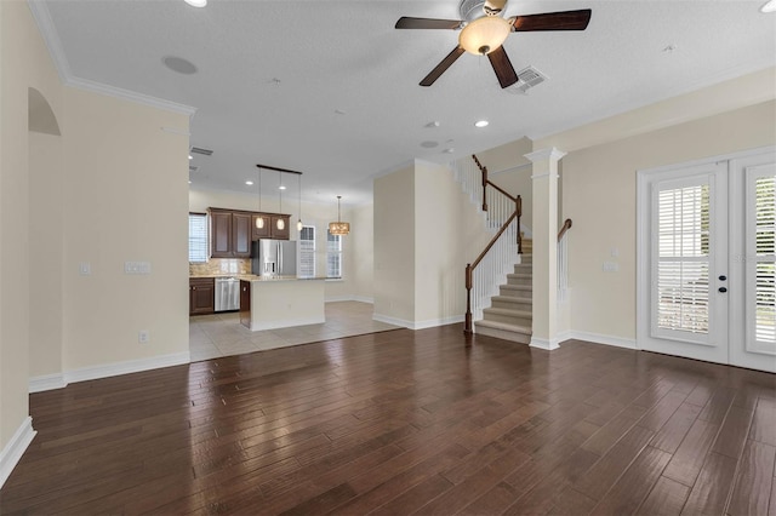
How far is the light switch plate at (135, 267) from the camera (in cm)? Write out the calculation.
Endpoints: (123, 267), (150, 267)
Actual size: about 29.3 cm
Size in the image = 150 - 123 = 27 px
Focal length: about 320 px
Depth = focal length * actual size / size in the image = 320 * 29.3 / 27 = 347.3 cm
